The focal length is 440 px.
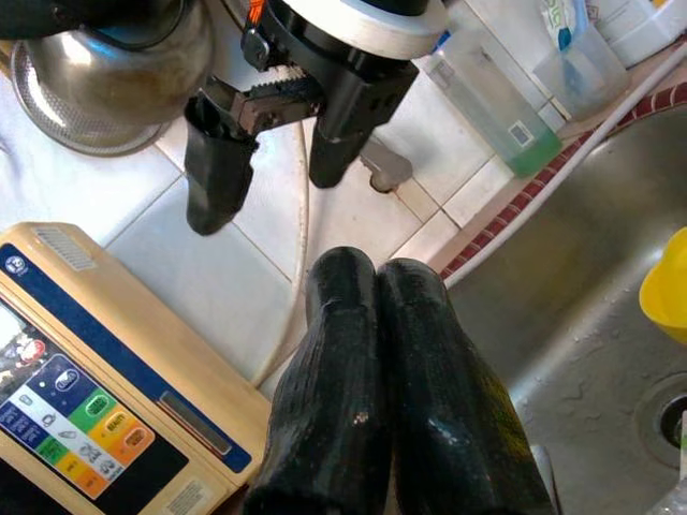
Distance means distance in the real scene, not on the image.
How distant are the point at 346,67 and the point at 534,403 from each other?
0.39m

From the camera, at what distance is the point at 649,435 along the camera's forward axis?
33.2 cm

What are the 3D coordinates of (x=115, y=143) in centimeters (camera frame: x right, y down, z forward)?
(-26.1, -12.6, 47.7)

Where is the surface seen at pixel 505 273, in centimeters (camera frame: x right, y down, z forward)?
(15.9, 1.8, 43.6)

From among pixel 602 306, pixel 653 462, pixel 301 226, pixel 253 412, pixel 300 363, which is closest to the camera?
pixel 300 363

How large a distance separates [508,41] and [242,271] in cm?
43.6

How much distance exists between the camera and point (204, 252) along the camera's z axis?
0.51 m

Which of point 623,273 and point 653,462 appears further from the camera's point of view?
point 623,273

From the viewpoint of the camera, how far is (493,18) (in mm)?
532

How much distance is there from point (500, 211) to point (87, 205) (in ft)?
1.55

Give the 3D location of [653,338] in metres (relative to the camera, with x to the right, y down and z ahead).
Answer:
(0.275, 0.075, 0.385)

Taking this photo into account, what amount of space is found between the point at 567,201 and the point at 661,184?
8.7cm

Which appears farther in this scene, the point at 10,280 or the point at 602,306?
the point at 602,306

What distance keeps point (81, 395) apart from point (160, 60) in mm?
298

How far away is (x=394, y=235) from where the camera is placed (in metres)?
0.53

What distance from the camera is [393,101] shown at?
19.0 centimetres

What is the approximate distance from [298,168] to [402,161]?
0.13 metres

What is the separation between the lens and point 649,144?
0.41 meters

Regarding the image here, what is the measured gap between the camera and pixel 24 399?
0.33 m

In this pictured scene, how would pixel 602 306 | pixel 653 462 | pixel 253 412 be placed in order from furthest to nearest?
pixel 602 306 > pixel 253 412 > pixel 653 462

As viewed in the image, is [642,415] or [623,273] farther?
[623,273]

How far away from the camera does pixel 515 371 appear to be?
17.33 inches

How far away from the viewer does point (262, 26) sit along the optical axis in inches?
6.63
